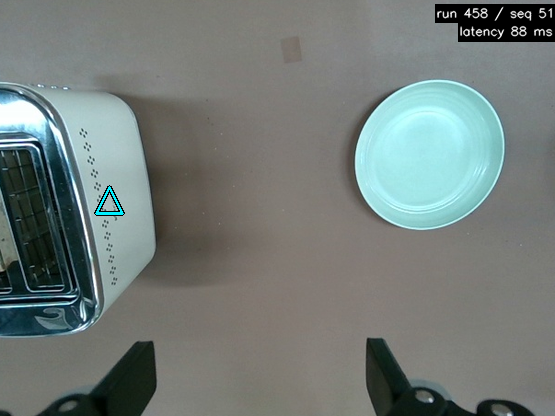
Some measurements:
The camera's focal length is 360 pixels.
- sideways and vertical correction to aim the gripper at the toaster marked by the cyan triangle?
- 0.176 metres left / 0.057 metres up.
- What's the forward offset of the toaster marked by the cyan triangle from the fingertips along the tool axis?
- Approximately 0.215 metres.
